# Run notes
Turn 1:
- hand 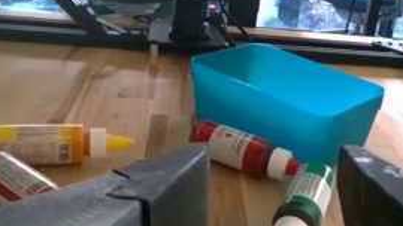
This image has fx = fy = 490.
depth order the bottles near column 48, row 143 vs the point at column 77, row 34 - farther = The point at column 77, row 34
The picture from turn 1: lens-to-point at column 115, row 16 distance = 85.3 centimetres
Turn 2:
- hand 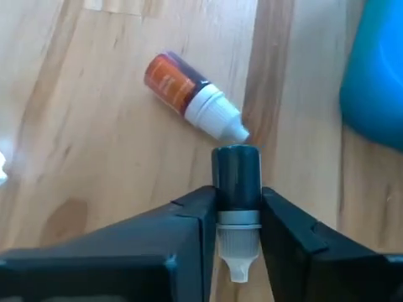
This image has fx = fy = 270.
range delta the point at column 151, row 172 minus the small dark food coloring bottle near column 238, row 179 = 2.0 centimetres
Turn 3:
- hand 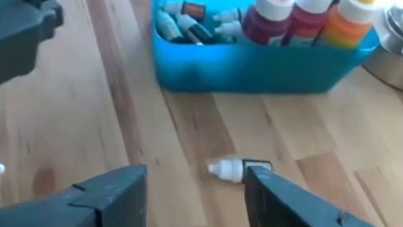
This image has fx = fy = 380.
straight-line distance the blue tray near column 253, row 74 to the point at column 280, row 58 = 2.7 centimetres
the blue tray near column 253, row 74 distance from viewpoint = 32.4 centimetres
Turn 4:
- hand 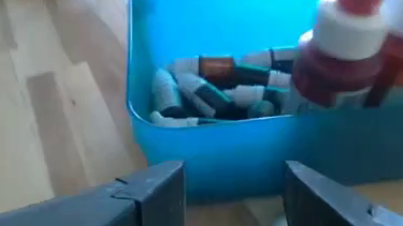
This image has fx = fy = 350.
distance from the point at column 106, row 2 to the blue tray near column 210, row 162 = 24.2 centimetres
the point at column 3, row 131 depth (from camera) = 21.8 centimetres
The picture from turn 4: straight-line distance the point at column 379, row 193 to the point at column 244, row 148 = 9.3 centimetres
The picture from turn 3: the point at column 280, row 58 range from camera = 30.9 centimetres
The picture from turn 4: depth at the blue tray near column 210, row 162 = 15.4 centimetres
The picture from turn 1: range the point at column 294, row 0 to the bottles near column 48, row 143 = 314.2 centimetres
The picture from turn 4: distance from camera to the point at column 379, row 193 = 19.0 centimetres
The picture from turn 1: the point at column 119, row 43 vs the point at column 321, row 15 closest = The point at column 119, row 43
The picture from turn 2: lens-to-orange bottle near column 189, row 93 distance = 10.8 centimetres
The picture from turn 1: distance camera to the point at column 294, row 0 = 335.9 centimetres
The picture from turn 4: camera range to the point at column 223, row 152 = 14.9 centimetres
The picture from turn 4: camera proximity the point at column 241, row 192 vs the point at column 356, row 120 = The point at column 356, row 120
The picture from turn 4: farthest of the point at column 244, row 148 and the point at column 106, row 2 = The point at column 106, row 2
